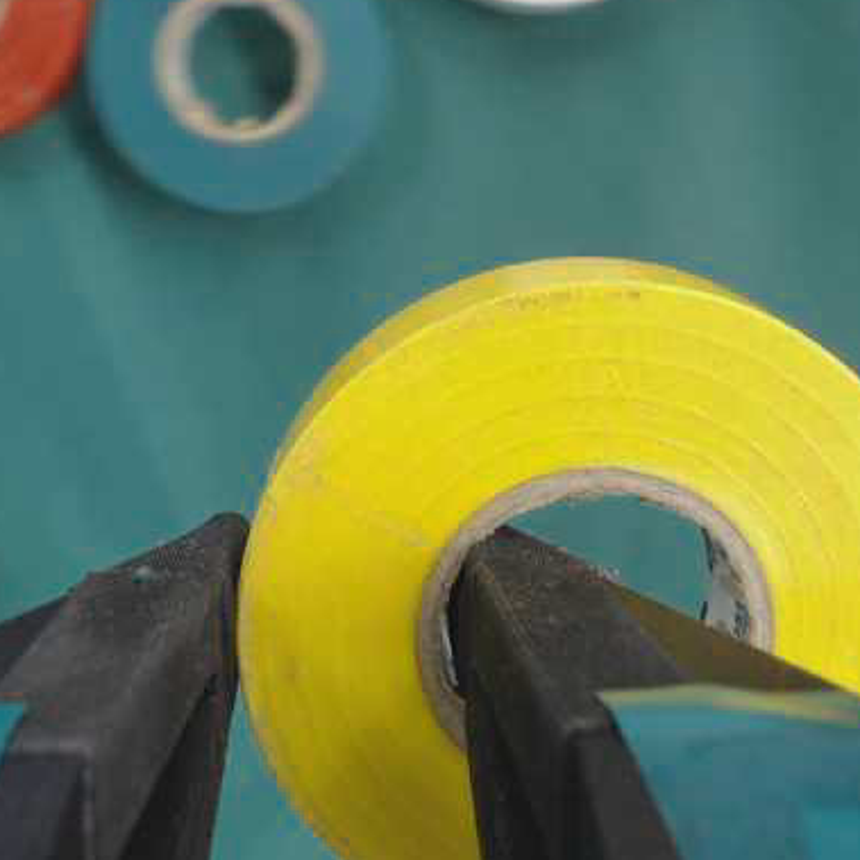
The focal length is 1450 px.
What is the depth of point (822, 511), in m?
0.131
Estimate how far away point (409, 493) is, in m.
0.133
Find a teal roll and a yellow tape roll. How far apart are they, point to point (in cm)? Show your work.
Teal roll: at (221, 164), depth ≈ 35.0 cm
Yellow tape roll: at (538, 384), depth ≈ 12.9 cm
Difference in the image plane ≈ 8.4 cm
Depth difference = 35.0 - 12.9 = 22.1 cm
Distance = √(difference in the image plane² + depth difference²) = √(8.4² + 22.1²) = 23.6 cm
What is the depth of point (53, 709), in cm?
9.1
